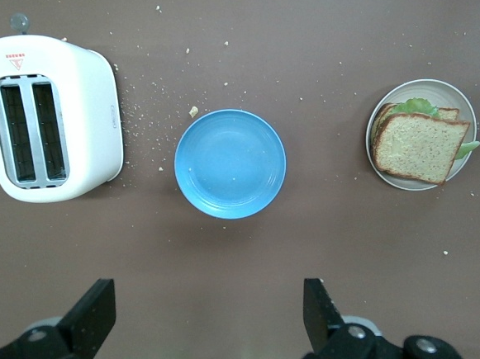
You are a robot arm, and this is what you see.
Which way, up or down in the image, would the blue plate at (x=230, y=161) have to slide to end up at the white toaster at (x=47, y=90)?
up
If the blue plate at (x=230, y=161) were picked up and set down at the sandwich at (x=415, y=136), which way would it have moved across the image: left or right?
right
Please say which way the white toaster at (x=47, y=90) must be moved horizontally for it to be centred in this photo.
right
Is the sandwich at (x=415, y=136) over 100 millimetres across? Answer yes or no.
yes
